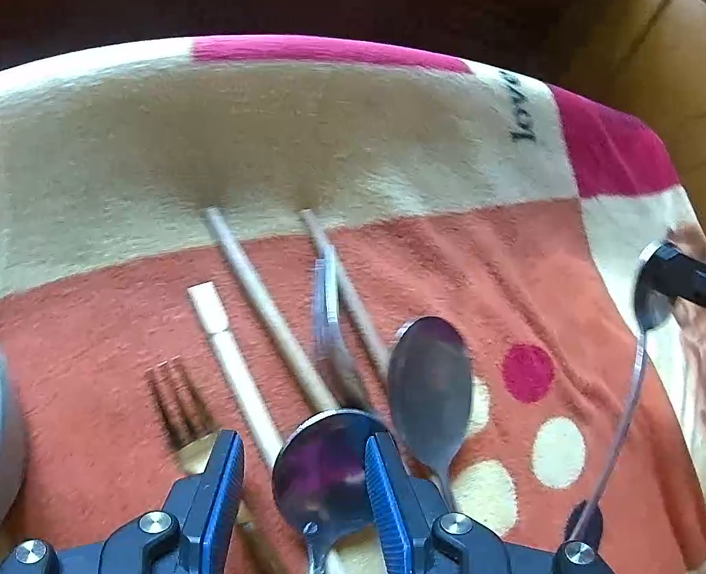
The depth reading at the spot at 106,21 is 586mm.
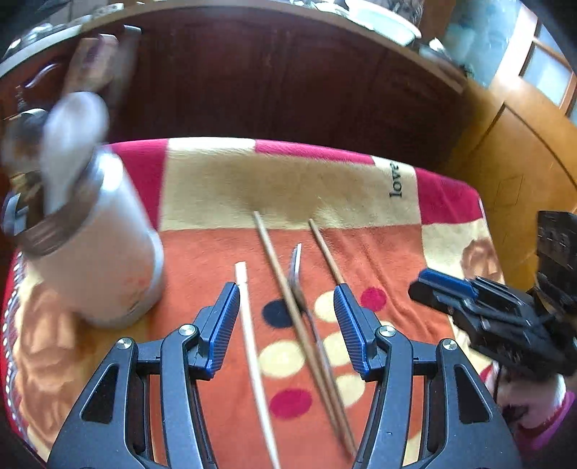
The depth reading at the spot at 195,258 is 198mm.
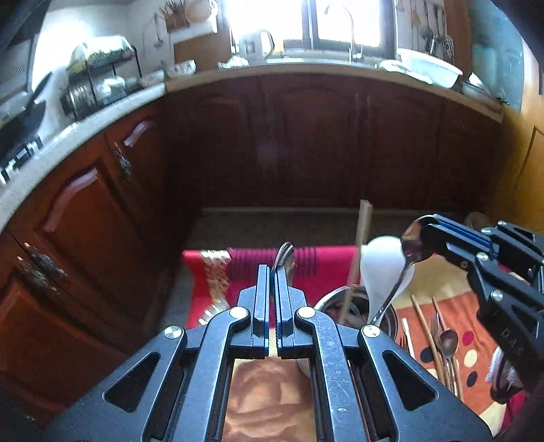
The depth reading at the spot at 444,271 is 265mm.
